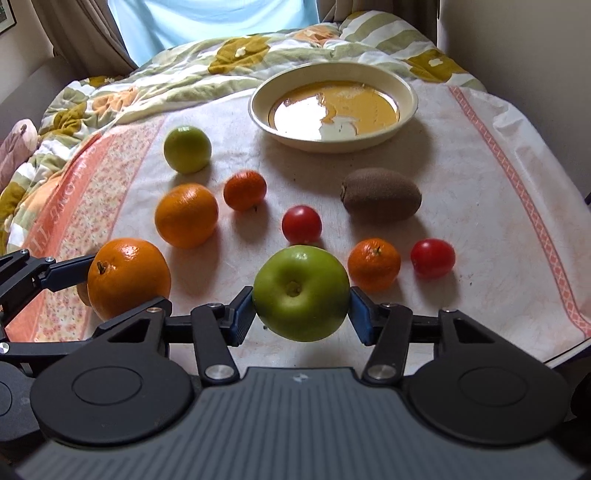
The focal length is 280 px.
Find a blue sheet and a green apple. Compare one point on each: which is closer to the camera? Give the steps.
Blue sheet: pixel (150, 25), depth ≈ 110.0 cm
Green apple: pixel (300, 290), depth ≈ 11.9 cm
Depths: 11.9 < 110.0
Closer: green apple
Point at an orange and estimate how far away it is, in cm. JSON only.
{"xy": [185, 219], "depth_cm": 21.2}
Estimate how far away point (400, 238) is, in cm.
21.4
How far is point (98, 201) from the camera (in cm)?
30.1
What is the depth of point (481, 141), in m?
0.27
